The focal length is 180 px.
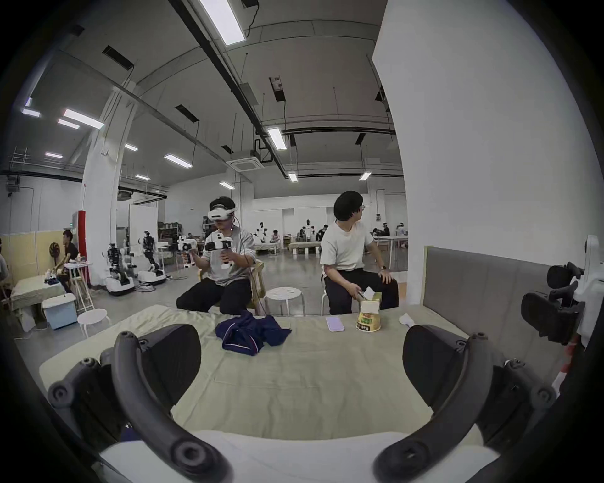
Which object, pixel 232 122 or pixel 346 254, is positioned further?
pixel 232 122

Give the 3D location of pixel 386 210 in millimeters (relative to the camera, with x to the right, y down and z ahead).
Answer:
(4692, -1773, 9261)

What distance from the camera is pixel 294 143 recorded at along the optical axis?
7898 mm

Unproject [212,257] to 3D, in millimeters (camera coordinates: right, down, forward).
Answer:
(-743, 126, 1352)

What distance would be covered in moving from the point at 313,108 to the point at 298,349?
6.91m

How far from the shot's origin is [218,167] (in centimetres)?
905.5

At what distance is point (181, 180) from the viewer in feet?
32.14

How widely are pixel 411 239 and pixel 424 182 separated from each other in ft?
1.66

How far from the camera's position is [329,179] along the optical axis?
932.4 centimetres

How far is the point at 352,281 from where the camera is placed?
1.38 metres

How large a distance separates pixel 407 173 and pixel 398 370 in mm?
1480

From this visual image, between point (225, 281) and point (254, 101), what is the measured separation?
5.95 meters

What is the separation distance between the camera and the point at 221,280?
131.0 centimetres

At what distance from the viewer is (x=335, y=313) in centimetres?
118.8

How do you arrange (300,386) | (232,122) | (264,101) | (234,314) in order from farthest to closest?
(232,122)
(264,101)
(234,314)
(300,386)

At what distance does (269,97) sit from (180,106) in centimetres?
303.8

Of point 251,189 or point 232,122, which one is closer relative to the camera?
point 232,122

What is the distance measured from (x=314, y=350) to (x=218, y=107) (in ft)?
22.80

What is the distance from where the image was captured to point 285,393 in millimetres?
423

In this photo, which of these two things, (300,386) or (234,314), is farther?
(234,314)

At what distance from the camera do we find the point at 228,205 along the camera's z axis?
52.56 inches

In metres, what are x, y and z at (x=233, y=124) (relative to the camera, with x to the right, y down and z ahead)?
(-2.719, -4.627, 5.757)

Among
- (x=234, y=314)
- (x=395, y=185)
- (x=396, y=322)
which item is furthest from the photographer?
(x=395, y=185)
